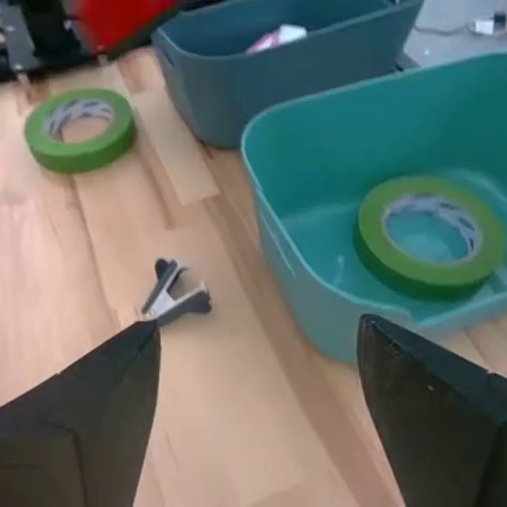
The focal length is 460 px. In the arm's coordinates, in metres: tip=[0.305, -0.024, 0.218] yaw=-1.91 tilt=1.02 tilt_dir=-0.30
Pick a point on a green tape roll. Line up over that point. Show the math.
Green tape roll: pixel (65, 157)
Spot straight below the gripper: (261, 504)
Offset right in the picture ≈ -0.186 m
Offset up in the picture ≈ 0.318 m
Picture right, in the arm's axes = (cos(yaw), sin(yaw)) = (cos(-1.91), sin(-1.91)) = (-0.333, -0.943)
Picture up, in the arm's axes = (-sin(yaw), cos(yaw)) = (0.943, -0.333)
Move = offset right × picture right + offset up × picture up = -0.186 × (-0.333, -0.943) + 0.318 × (0.943, -0.333) = (0.362, 0.070) m
Target = tip + move = (0.305, -0.024) + (0.362, 0.070) = (0.667, 0.046) m
Distance to move = √(0.362² + 0.070²) = 0.369 m
Lined up before the move (within 0.02 m)? 0.369 ≥ 0.02, so no
